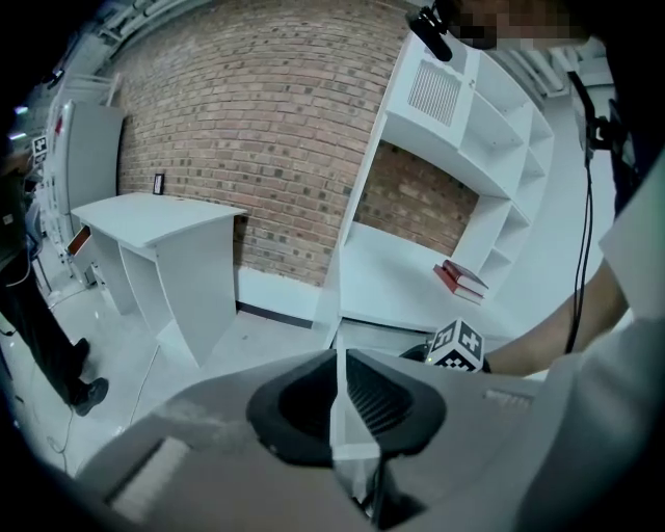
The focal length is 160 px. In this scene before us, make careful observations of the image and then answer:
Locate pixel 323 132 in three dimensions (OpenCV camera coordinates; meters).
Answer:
(-0.062, -0.684, 0.628)

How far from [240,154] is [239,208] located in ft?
1.001

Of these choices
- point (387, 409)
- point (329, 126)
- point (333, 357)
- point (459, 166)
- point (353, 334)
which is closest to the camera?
point (387, 409)

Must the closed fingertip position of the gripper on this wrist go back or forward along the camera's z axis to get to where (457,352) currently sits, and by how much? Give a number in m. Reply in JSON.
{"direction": "forward", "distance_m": 0.057}

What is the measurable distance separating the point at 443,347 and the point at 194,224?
76.9 cm

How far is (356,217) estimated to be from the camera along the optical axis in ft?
2.734

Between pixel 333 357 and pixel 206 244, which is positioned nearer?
pixel 333 357

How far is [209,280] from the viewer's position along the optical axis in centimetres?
63.0

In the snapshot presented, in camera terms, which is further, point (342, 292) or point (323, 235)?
point (323, 235)

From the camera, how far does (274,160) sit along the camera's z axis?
2.251 ft

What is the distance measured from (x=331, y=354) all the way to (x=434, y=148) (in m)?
0.774

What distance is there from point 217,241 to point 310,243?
0.489 meters

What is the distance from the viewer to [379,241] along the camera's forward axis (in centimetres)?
81.1

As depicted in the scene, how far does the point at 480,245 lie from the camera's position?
641 mm

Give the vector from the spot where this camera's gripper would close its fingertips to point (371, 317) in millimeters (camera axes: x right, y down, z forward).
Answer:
(60, 39, 178)

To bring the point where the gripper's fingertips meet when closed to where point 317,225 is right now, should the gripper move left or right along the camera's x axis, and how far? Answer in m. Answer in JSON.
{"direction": "left", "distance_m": 0.113}

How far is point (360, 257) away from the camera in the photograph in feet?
1.854

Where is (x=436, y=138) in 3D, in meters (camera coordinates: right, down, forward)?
(0.361, -0.469, 0.402)

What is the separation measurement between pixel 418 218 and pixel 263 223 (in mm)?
900

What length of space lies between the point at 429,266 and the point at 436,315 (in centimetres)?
51.8

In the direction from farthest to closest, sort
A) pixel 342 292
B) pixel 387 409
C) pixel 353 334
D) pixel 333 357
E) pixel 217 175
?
pixel 217 175 > pixel 353 334 > pixel 342 292 > pixel 333 357 > pixel 387 409

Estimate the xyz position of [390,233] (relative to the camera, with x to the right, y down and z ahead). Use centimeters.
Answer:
(31.4, -21.1, 86.8)

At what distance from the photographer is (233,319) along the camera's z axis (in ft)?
3.172

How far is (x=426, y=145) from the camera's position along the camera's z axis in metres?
0.488

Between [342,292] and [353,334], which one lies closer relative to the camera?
[342,292]

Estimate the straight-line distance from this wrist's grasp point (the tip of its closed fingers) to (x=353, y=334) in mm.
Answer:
350

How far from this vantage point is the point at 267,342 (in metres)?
0.936
